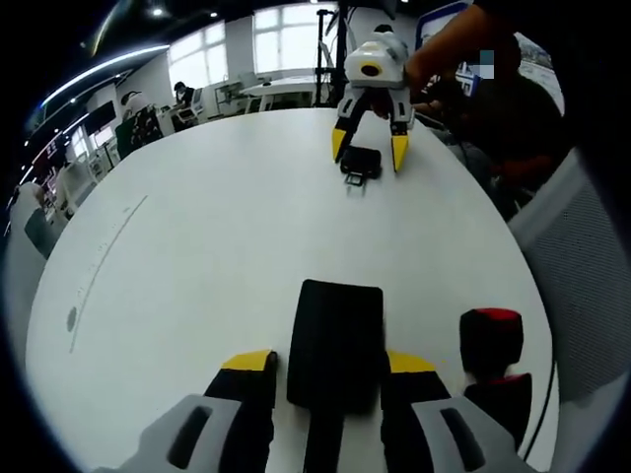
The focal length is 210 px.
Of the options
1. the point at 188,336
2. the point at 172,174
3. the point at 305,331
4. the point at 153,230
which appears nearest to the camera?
the point at 305,331

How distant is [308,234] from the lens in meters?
0.189

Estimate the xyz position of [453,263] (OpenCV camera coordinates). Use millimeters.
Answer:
(117, 11, 168)

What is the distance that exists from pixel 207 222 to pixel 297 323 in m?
0.167

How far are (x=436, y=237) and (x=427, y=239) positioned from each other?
1.2 cm

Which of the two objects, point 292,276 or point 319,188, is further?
point 319,188

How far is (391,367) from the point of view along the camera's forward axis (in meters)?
0.085

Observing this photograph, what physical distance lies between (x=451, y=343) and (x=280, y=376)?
122 mm

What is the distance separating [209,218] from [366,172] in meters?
0.193

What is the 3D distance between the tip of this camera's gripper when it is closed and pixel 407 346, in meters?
0.053

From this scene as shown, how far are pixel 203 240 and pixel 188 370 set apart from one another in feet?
0.410

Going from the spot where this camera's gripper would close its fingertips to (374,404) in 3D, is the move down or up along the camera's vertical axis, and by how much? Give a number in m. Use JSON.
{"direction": "down", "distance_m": 0.035}

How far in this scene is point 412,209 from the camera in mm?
213

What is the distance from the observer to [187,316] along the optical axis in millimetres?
134

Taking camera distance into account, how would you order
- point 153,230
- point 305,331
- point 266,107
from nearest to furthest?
point 305,331 < point 153,230 < point 266,107

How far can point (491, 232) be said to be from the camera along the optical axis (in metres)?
0.197

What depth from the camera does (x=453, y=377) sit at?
107 mm

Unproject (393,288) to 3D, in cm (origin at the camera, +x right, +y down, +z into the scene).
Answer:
(5.2, 2.8, 15.4)

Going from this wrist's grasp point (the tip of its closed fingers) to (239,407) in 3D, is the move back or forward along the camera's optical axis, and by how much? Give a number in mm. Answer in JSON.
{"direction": "back", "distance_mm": 63}

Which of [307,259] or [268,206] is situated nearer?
[307,259]

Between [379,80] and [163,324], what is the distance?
0.360 metres

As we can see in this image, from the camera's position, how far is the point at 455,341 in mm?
124

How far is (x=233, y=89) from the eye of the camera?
115.74 inches

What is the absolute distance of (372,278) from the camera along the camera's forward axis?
16.0 cm

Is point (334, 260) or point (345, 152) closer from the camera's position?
point (334, 260)

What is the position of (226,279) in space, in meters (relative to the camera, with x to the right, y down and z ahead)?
(-0.083, 0.023, 0.158)

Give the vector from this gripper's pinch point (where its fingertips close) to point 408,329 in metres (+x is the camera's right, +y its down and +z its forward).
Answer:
(0.055, -0.004, 0.017)
